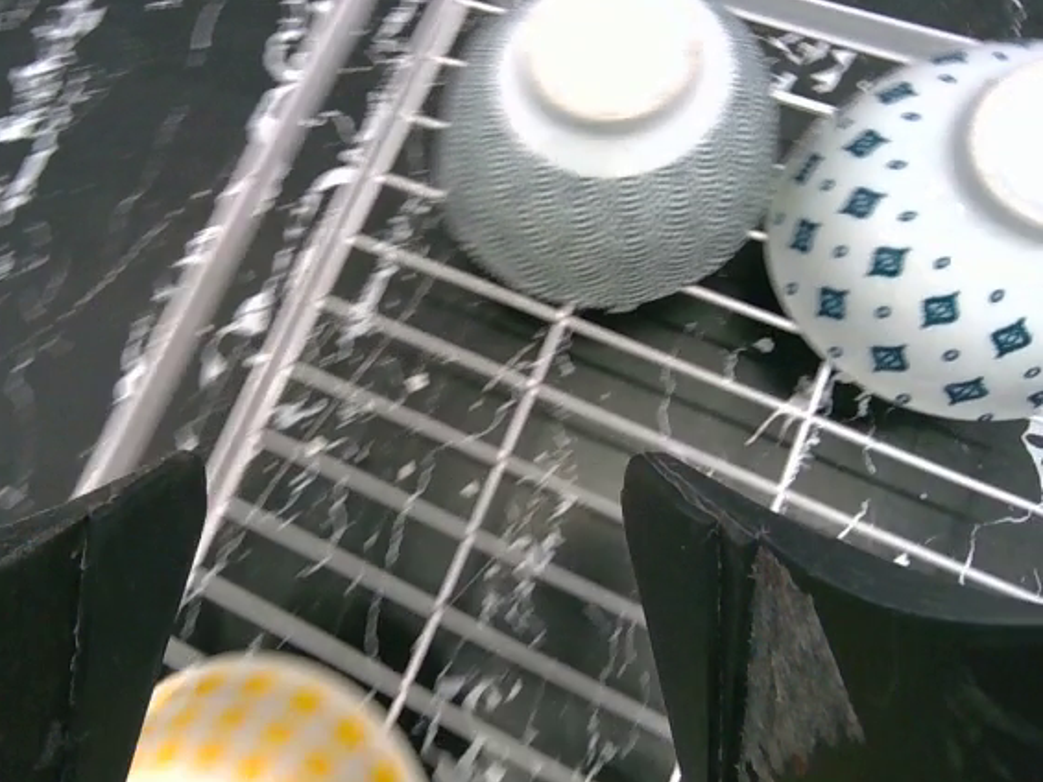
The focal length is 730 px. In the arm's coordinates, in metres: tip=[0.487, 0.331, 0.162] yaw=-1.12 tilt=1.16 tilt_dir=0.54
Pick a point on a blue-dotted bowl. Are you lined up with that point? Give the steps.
Blue-dotted bowl: at (905, 220)
Spot straight below the gripper: (496, 520)
Error right in the image ≈ 0.123 m
Error up in the image ≈ 0.068 m
Image right, in the arm's axes = (cos(yaw), sin(yaw)) = (cos(-1.12), sin(-1.12)) = (0.436, -0.900)
Image up, in the arm's axes = (-sin(yaw), cos(yaw)) = (0.900, 0.436)
Move = error right · image right + error up · image up = 0.123 · (0.436, -0.900) + 0.068 · (0.900, 0.436) = (0.115, -0.081) m
Target = tip + move = (0.487, 0.331) + (0.115, -0.081) = (0.602, 0.250) m
Distance to move = √(0.115² + (-0.081)²) = 0.141 m
Lined up (within 0.02 m)? 0.141 ≥ 0.02, so no
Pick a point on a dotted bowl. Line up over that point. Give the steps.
Dotted bowl: at (261, 736)
Spot straight below the gripper: (496, 520)
Error right in the image ≈ -0.060 m
Error up in the image ≈ -0.066 m
Image right, in the arm's axes = (cos(yaw), sin(yaw)) = (cos(-1.12), sin(-1.12)) = (0.436, -0.900)
Image up, in the arm's axes = (-sin(yaw), cos(yaw)) = (0.900, 0.436)
Move = error right · image right + error up · image up = -0.060 · (0.436, -0.900) + (-0.066) · (0.900, 0.436) = (-0.086, 0.025) m
Target = tip + move = (0.487, 0.331) + (-0.086, 0.025) = (0.401, 0.356) m
Distance to move = √((-0.086)² + 0.025²) = 0.090 m
Lined up before moving (within 0.02 m)? 0.090 ≥ 0.02, so no
